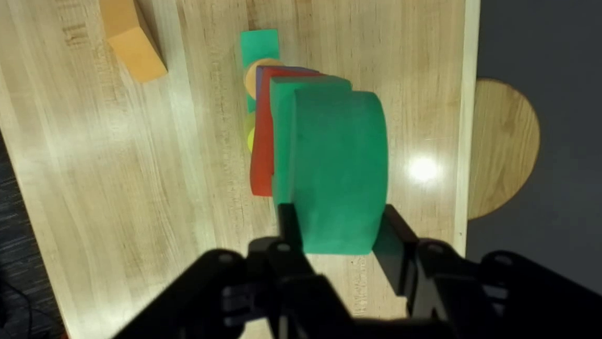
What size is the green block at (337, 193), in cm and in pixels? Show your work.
Physical size ≈ 7.3 cm
Edge pixels: (335, 253), (341, 91)
Apparent size = √((341 - 335)² + (253 - 91)²) = 162 px
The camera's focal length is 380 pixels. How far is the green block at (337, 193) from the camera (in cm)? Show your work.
Depth = focal length · physical size / apparent size = 380 · 7.3 / 162 = 17.1 cm
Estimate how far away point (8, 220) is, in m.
1.45
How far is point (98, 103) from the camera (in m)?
0.47
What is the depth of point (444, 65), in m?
0.51
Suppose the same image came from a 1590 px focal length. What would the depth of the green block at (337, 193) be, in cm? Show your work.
Depth = focal length · physical size / apparent size = 1590 · 7.3 / 162 = 71.6 cm
